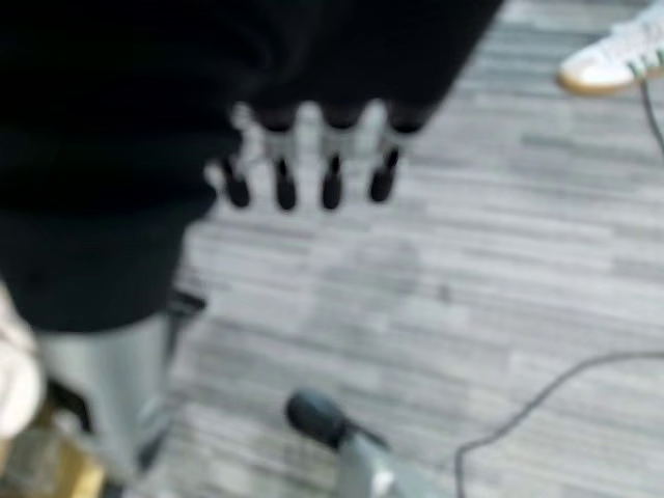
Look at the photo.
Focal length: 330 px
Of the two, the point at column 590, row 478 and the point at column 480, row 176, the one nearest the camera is the point at column 590, row 478.
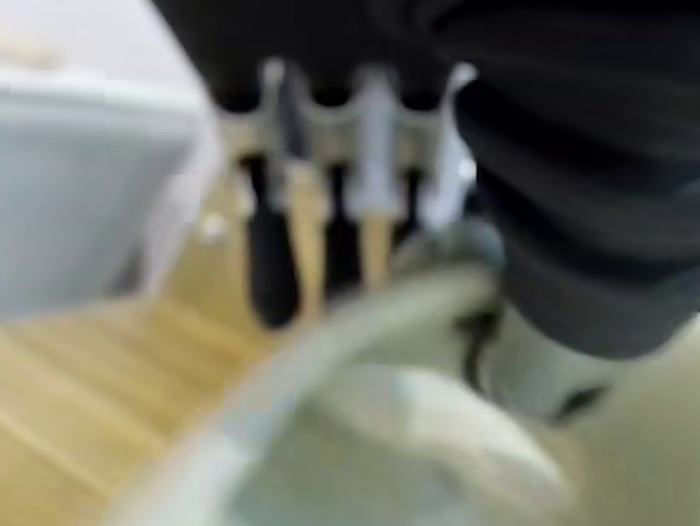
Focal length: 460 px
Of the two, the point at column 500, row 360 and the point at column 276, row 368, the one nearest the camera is the point at column 276, row 368.
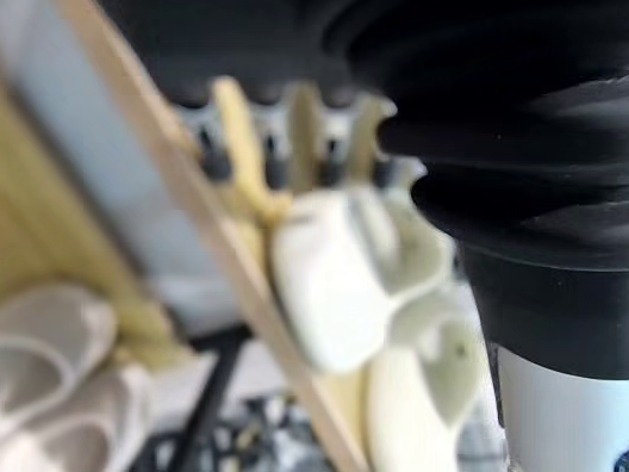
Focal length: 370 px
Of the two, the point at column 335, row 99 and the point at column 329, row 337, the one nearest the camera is the point at column 335, row 99.
